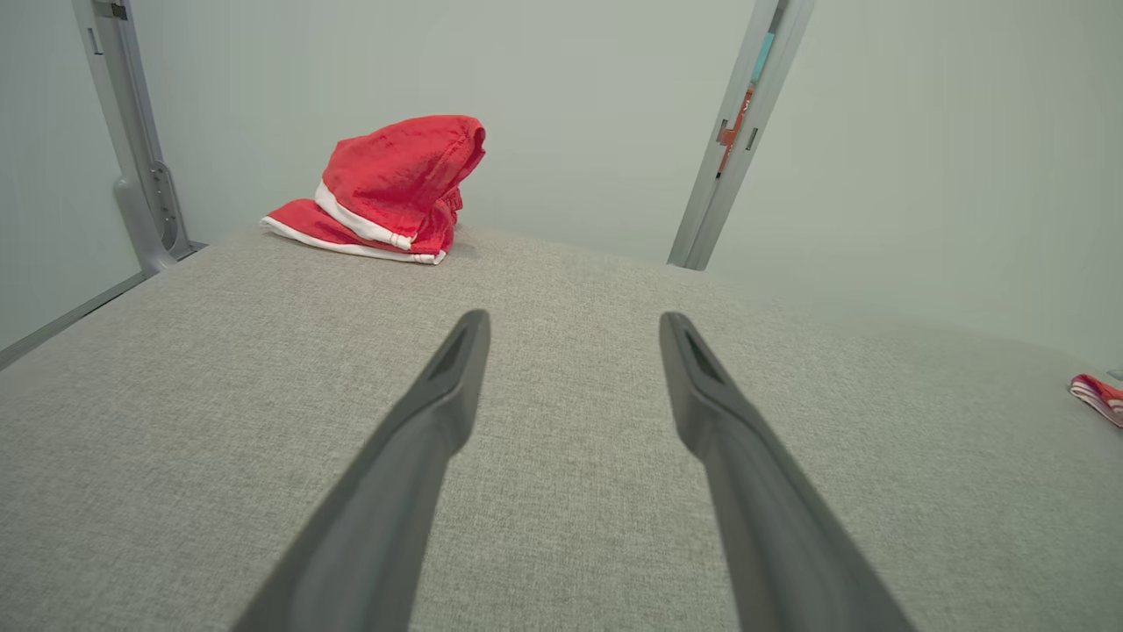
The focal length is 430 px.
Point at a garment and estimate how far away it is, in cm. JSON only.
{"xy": [380, 213], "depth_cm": 36.6}
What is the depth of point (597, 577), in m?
0.19
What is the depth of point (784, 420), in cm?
28.3
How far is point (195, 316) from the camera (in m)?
0.28
